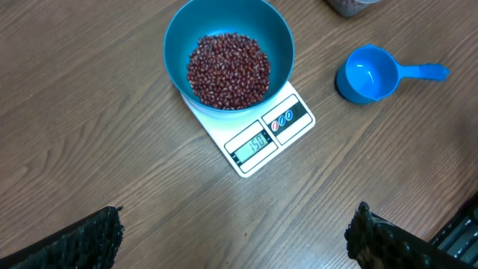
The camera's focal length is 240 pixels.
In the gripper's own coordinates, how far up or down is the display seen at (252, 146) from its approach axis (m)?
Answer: Down by 0.107 m.
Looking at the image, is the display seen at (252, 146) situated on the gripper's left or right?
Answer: Right.
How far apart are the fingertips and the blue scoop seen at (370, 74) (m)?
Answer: 0.416 m.
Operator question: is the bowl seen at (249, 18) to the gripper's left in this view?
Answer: No.
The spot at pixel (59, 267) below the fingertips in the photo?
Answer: Yes.
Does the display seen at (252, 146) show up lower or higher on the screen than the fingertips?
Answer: Higher.
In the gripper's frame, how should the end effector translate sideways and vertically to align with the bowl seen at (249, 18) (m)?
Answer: Right by 0.014 m, then up by 0.070 m.
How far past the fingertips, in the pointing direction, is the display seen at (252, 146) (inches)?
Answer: 10.1 in.
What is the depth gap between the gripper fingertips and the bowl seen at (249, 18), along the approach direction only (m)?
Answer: 0.321 m.
